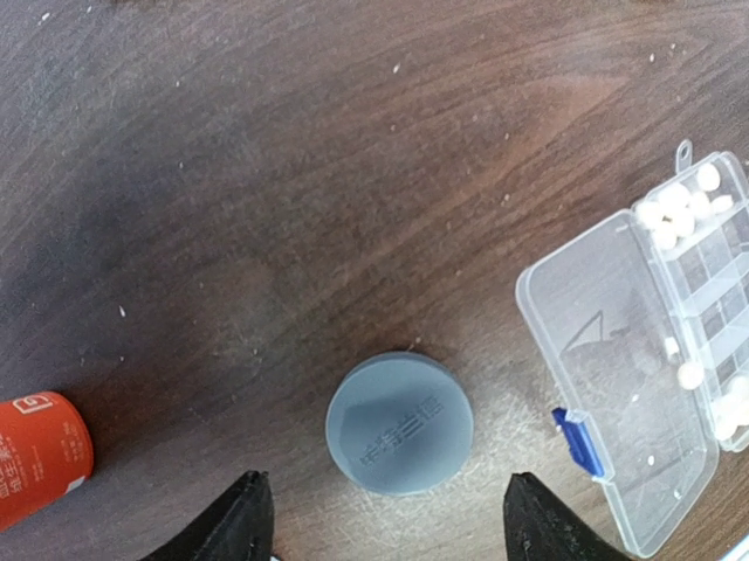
Query: What move, in mm along the camera axes (x right, y down, z forward), would bring the gripper's fingertips exactly to the orange bottle?
Result: -151, 18, 36
